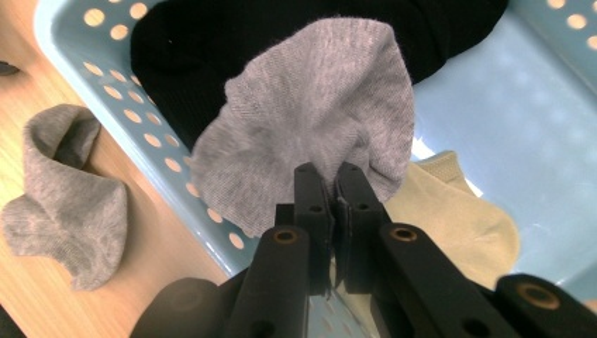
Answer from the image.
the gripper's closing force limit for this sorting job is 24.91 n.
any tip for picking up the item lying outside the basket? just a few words pinch a fold and lift gently
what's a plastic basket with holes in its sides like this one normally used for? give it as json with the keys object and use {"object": "plastic basket", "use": "holding and carrying laundry or other household items"}
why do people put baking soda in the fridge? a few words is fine to absorb bad smells
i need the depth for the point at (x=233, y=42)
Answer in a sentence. In camera coordinates, the point at (x=233, y=42) has a depth of 192mm.
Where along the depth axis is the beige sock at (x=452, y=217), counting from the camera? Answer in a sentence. Relative to the camera, the beige sock at (x=452, y=217) sits at a depth of 183mm.
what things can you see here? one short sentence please there's a basket, some socks in different colours, a wooden-looking surface and a black gripper.
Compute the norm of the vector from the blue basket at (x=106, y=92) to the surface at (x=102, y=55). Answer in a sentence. The direct distance between the blue basket at (x=106, y=92) and the surface at (x=102, y=55) works out to 32mm.
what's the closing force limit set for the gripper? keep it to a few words 24.91 n
